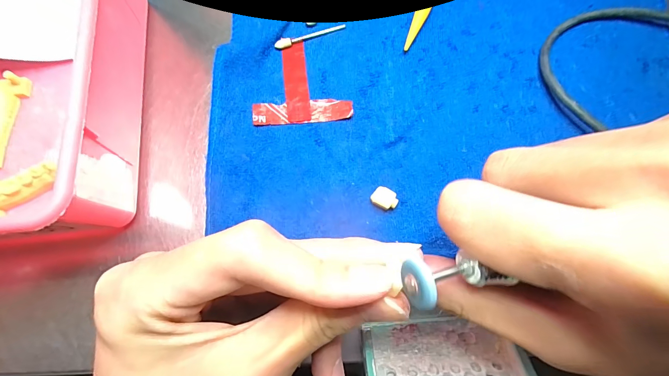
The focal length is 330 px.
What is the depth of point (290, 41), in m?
0.207
